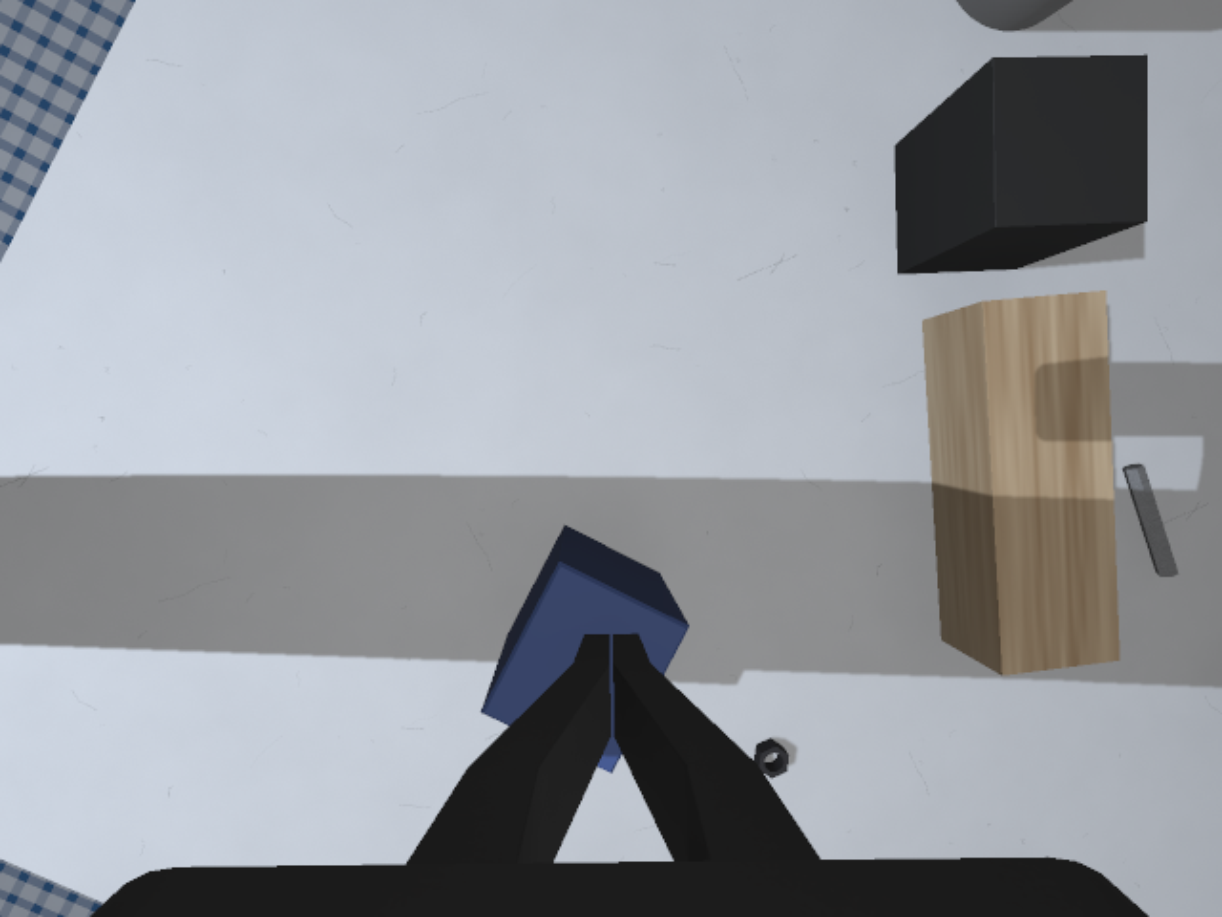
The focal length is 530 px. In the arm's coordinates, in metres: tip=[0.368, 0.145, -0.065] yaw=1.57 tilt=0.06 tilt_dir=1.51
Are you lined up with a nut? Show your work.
Nut: at (778, 763)
Where the gripper would land: (610, 657)
Offset right in the picture ~ 0.079 m
Offset up in the picture ~ -0.079 m
Picture right, in the arm's axes = (cos(yaw), sin(yaw)) = (cos(1.57), sin(1.57)) = (0.001, 1.000)
Picture up, in the arm's axes = (-sin(yaw), cos(yaw)) = (-1.000, 0.001)
Move = offset right * picture right + offset up * picture up = 0.079 * (0.001, 1.000) + (-0.079) * (-1.000, 0.001) = (0.079, 0.079) m
New position = tip + move = (0.368, 0.145) + (0.079, 0.079) = (0.447, 0.224) m
Length of the move = sqrt(0.079**2 + 0.079**2) = 0.112 m
Lined up (within 0.02 m)? 0.112 >= 0.02, so no
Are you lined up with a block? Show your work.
Block: at (577, 612)
Where the gripper would land: (610, 657)
Offset right in the picture ~ -0.010 m
Offset up in the picture ~ 0.015 m
Picture right, in the arm's axes = (cos(yaw), sin(yaw)) = (cos(1.57), sin(1.57)) = (0.001, 1.000)
Picture up, in the arm's axes = (-sin(yaw), cos(yaw)) = (-1.000, 0.001)
Move = offset right * picture right + offset up * picture up = -0.010 * (0.001, 1.000) + 0.015 * (-1.000, 0.001) = (-0.015, -0.010) m
New position = tip + move = (0.368, 0.145) + (-0.015, -0.010) = (0.353, 0.135) m
Length of the move = sqrt((-0.015)**2 + (-0.010)**2) = 0.018 m
Lined up (within 0.02 m)? 0.018 < 0.02, so yes
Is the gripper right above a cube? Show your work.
Cube: at (1024, 165)
Where the gripper would land: (610, 657)
Offset right in the picture ~ 0.140 m
Offset up in the picture ~ 0.158 m
Picture right, in the arm's axes = (cos(yaw), sin(yaw)) = (cos(1.57), sin(1.57)) = (0.001, 1.000)
Picture up, in the arm's axes = (-sin(yaw), cos(yaw)) = (-1.000, 0.001)
Move = offset right * picture right + offset up * picture up = 0.140 * (0.001, 1.000) + 0.158 * (-1.000, 0.001) = (-0.158, 0.140) m
New position = tip + move = (0.368, 0.145) + (-0.158, 0.140) = (0.210, 0.285) m
Length of the move = sqrt((-0.158)**2 + 0.140**2) = 0.211 m
Lined up (within 0.02 m)? 0.211 >= 0.02, so no
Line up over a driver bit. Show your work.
Driver bit: at (1150, 520)
Where the gripper would land: (610, 657)
Offset right in the picture ~ 0.249 m
Offset up in the picture ~ 0.029 m
Picture right, in the arm's axes = (cos(yaw), sin(yaw)) = (cos(1.57), sin(1.57)) = (0.001, 1.000)
Picture up, in the arm's axes = (-sin(yaw), cos(yaw)) = (-1.000, 0.001)
Move = offset right * picture right + offset up * picture up = 0.249 * (0.001, 1.000) + 0.029 * (-1.000, 0.001) = (-0.029, 0.249) m
New position = tip + move = (0.368, 0.145) + (-0.029, 0.249) = (0.339, 0.394) m
Length of the move = sqrt((-0.029)**2 + 0.249**2) = 0.251 m
Lined up before moving (within 0.02 m)? 0.251 >= 0.02, so no
